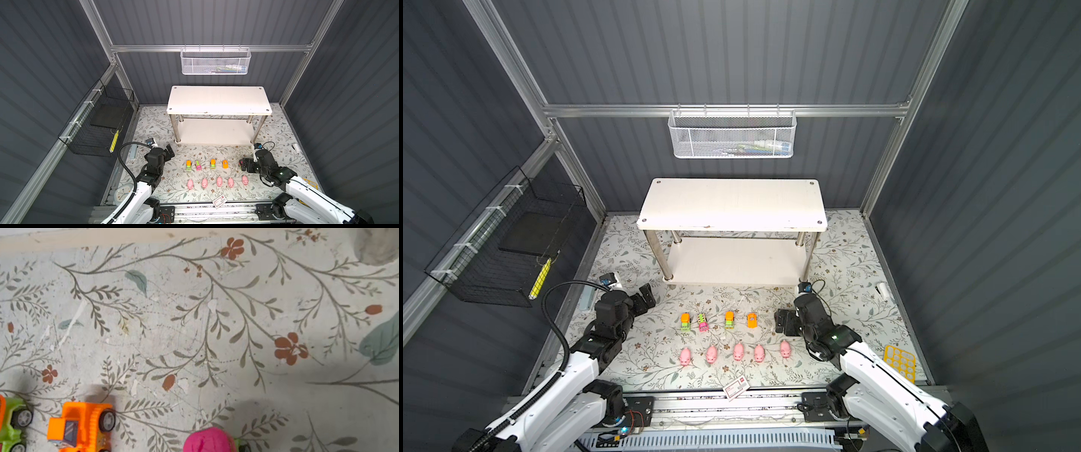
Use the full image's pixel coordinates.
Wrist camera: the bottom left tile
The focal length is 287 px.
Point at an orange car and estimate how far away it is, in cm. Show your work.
Position in the image: (80, 436)
Endpoints: (47, 435), (110, 442)
Apparent span = √((110 − 47)² + (442 − 435)²) = 63 px
Physical span ≈ 3.7 cm
Depth = focal length × physical span ÷ apparent span = 287 × 3.7 ÷ 63 = 16.9 cm
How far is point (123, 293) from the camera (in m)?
0.214
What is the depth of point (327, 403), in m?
0.158
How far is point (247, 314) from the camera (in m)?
0.182
